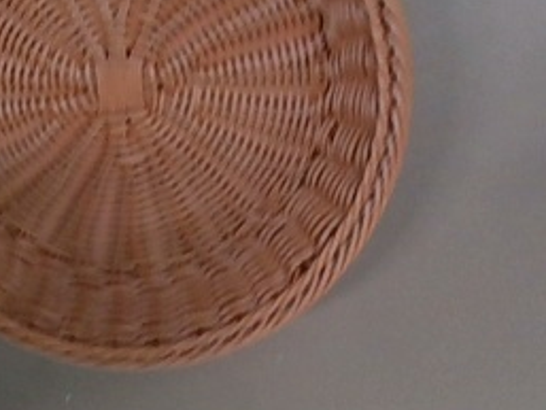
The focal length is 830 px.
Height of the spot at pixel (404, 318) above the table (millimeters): 0
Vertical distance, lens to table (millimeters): 457
